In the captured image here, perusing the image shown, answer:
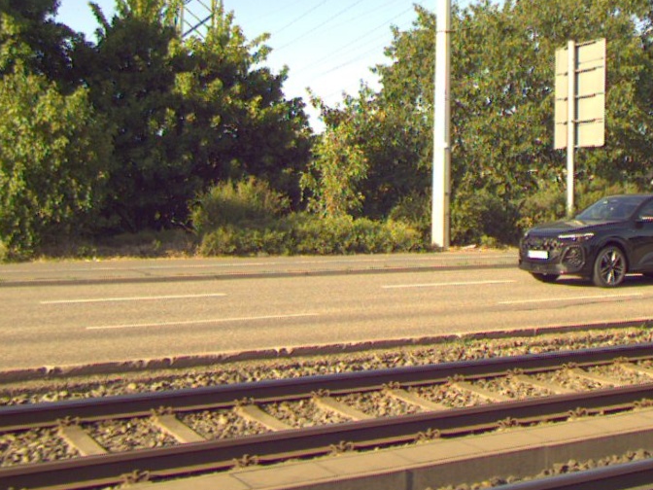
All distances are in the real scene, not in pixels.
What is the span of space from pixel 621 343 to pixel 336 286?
6761 millimetres

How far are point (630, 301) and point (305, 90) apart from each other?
23013 mm

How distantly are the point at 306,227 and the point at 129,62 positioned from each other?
8.16 metres

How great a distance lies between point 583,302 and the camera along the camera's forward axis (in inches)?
511

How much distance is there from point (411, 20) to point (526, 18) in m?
5.23

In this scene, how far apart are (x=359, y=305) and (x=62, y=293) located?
474 cm

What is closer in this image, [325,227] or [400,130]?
[325,227]

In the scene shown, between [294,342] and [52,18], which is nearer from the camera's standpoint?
[294,342]

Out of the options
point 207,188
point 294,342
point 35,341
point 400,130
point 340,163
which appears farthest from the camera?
point 400,130

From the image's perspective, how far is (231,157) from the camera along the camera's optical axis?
86.1 ft

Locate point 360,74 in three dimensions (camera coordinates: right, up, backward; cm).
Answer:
(126, 614, -3544)

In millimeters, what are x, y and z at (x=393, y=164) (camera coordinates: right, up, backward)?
(2416, 2798, -34261)

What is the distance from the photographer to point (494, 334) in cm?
964

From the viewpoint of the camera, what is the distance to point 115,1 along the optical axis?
96.6 feet

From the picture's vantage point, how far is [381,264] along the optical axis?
2051 centimetres

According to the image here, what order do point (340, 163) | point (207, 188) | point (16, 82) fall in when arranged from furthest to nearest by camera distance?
point (207, 188) > point (340, 163) > point (16, 82)

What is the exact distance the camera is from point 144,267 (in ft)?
60.7

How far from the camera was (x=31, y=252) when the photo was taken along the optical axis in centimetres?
2057

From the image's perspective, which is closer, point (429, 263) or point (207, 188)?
point (429, 263)

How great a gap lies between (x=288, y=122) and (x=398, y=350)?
19.2 m

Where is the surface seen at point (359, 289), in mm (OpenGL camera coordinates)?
(518, -657, -15115)

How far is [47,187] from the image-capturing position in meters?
20.6

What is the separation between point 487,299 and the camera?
13399mm
